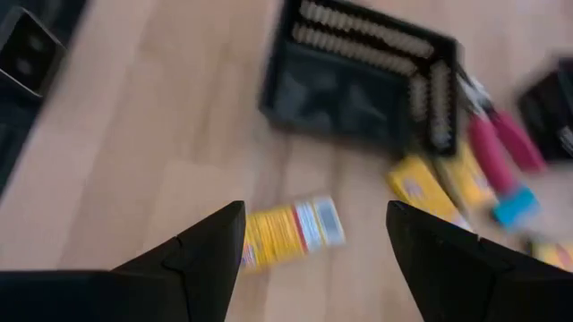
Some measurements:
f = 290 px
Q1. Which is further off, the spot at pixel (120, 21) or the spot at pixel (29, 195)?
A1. The spot at pixel (120, 21).

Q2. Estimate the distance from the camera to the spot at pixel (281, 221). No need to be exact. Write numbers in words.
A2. Nine inches.

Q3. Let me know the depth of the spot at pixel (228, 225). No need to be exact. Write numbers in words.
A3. Three inches.

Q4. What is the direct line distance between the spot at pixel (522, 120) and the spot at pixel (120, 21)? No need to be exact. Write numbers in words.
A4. Sixteen inches.

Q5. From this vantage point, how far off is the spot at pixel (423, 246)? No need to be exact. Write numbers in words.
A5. Three inches.

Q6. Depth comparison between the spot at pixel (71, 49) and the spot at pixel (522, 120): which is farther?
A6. The spot at pixel (522, 120).

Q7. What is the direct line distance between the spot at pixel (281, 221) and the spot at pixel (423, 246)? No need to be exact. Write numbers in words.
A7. Six inches.

